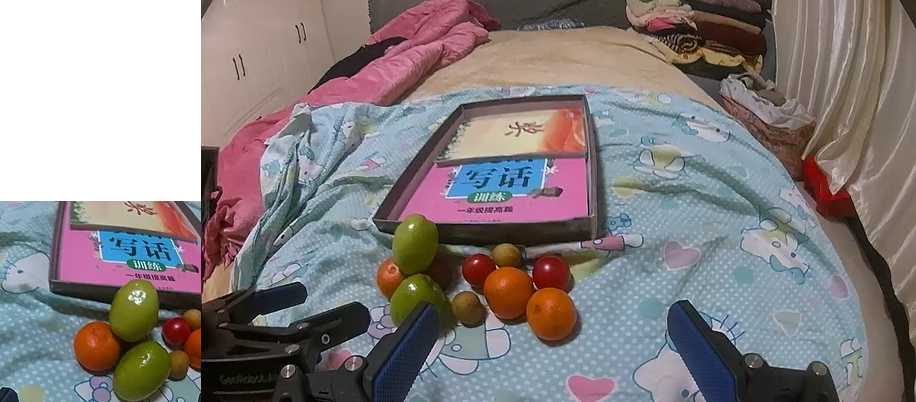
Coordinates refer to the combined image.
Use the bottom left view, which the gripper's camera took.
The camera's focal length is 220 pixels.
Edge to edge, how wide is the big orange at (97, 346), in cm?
About 3.8 cm, judging by the image.

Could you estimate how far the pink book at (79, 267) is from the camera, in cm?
About 23.6 cm.

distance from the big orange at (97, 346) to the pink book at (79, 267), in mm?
Looks like 108 mm.

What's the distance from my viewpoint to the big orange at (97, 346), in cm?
Depth: 17.2 cm.

